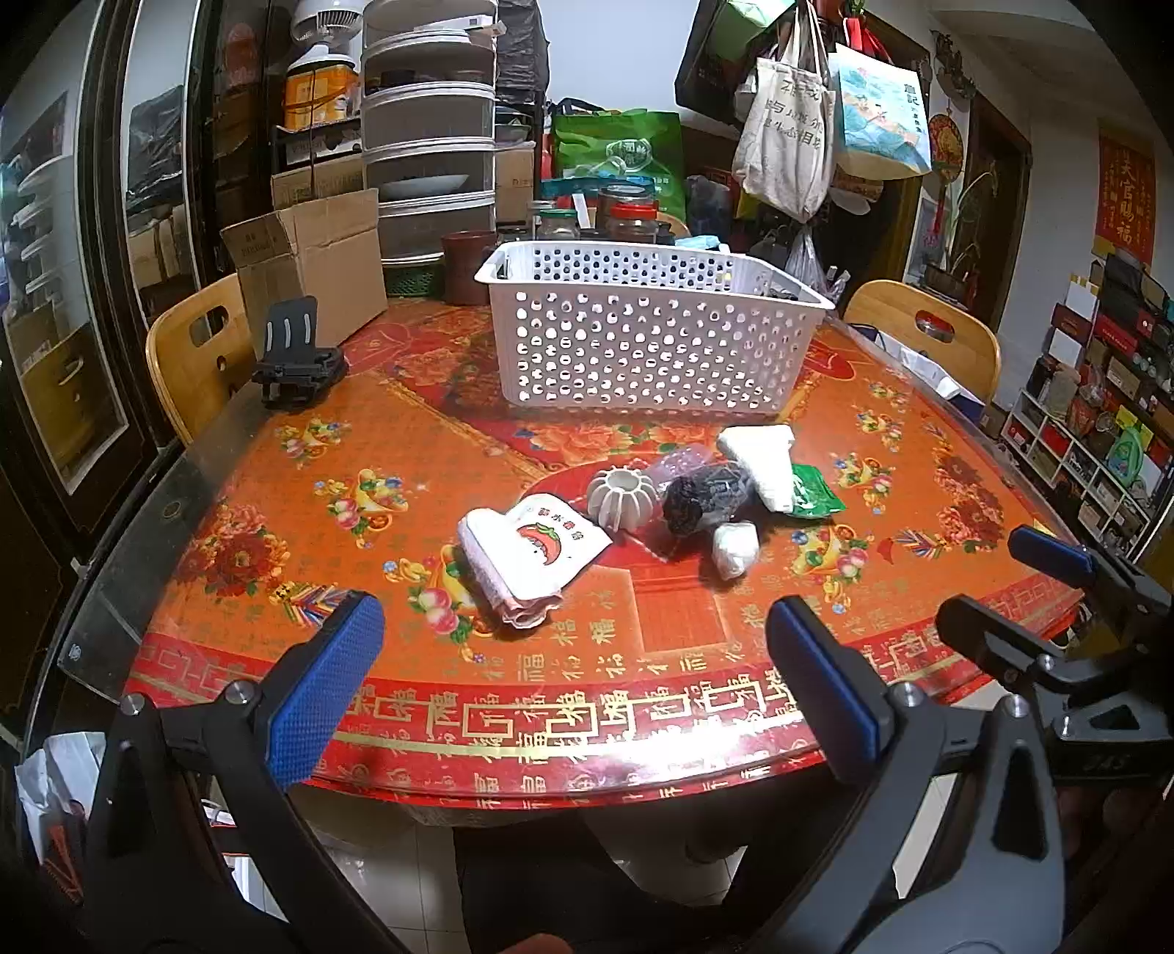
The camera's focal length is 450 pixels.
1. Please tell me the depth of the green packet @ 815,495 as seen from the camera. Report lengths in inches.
12.0 inches
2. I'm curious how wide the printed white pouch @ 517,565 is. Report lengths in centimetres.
6.9 centimetres
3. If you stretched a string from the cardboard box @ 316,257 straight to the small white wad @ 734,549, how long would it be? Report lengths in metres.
0.537 metres
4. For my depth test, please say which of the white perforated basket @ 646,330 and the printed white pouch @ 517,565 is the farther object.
the white perforated basket
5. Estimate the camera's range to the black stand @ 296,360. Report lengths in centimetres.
39.5 centimetres
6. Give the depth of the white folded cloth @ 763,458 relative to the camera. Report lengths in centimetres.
28.9 centimetres
